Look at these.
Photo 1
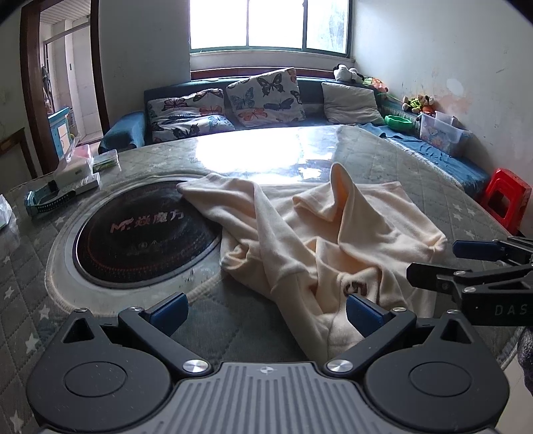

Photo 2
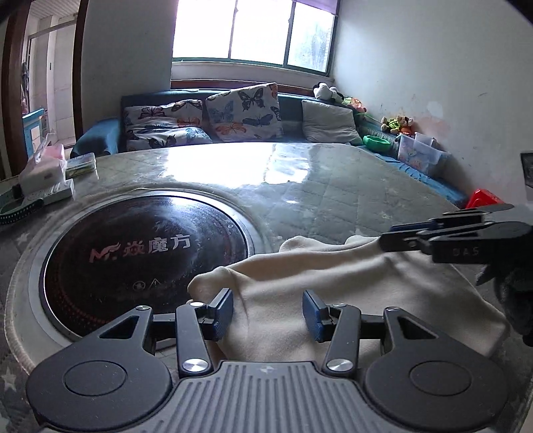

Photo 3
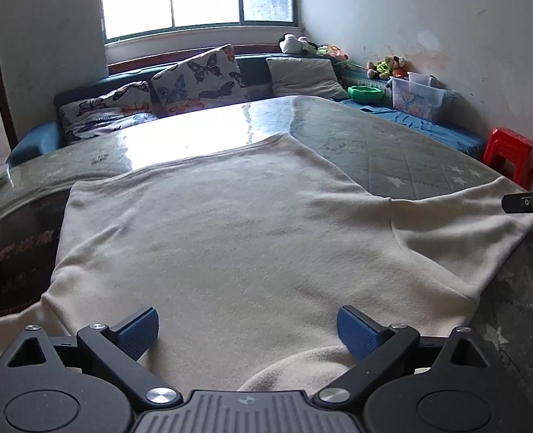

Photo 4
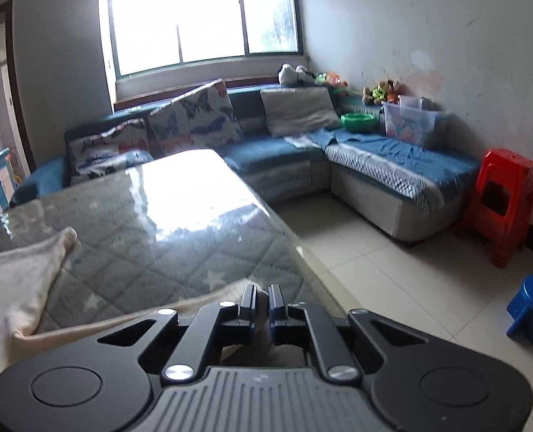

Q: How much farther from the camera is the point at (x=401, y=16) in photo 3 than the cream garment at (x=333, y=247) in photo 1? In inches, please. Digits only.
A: 59.5
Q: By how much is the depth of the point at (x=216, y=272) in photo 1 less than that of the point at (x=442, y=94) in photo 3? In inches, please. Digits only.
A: 52.3
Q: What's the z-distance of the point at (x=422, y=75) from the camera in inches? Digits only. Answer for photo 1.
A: 66.3
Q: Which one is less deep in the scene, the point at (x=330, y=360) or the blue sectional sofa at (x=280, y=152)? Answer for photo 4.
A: point at (x=330, y=360)
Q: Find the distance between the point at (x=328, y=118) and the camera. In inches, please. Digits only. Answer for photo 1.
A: 79.9
